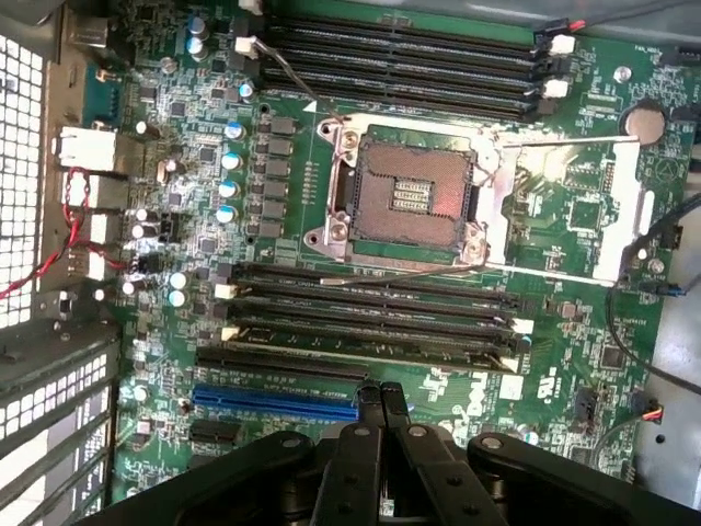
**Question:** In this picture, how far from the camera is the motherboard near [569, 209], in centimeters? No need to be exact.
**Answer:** roughly 22 cm

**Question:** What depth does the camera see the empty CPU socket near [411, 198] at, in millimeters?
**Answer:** roughly 219 mm

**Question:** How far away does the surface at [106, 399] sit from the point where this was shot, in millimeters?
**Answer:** roughly 221 mm

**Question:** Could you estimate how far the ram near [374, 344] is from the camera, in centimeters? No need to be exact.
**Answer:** roughly 22 cm

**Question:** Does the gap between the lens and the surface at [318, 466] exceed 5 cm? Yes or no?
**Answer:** yes

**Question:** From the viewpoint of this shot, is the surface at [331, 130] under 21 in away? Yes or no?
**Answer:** yes

